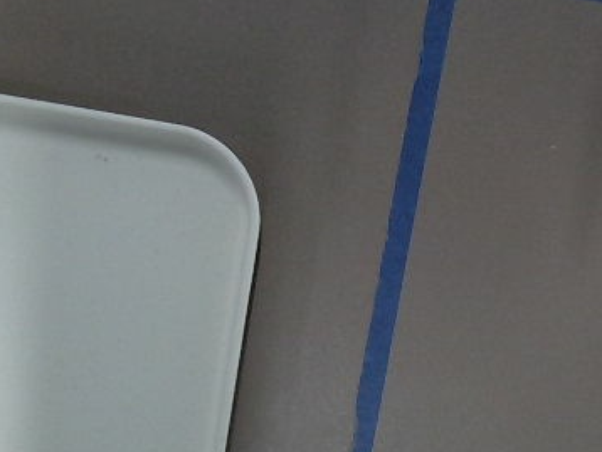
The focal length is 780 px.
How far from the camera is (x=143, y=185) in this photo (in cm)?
31.4

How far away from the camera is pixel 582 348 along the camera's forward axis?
304mm

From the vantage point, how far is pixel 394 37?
303 millimetres

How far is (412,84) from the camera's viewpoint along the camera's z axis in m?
0.30

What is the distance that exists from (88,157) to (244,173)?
0.06 m

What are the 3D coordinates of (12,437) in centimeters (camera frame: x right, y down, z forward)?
(-11.7, 8.7, 32.7)

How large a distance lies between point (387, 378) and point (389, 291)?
0.119ft

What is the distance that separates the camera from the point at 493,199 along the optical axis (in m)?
0.30

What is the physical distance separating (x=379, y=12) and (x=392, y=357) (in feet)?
0.45

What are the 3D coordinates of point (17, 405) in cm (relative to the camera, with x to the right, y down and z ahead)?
(-11.4, 7.3, 32.6)

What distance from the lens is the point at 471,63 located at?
30.1 centimetres

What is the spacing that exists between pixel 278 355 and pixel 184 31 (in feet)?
0.43

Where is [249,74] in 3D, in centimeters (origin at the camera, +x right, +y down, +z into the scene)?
(-1.9, -5.9, 30.9)

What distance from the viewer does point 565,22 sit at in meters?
0.30

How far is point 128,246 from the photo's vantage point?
0.32 meters

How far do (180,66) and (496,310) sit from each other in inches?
6.20

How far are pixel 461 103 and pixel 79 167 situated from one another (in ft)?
0.50

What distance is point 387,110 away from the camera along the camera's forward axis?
0.30 m
